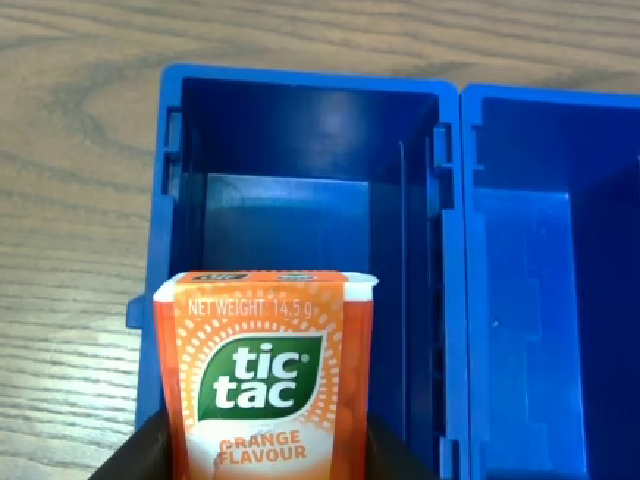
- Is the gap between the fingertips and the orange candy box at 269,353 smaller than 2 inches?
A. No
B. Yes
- B
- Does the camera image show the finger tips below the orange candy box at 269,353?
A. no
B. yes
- B
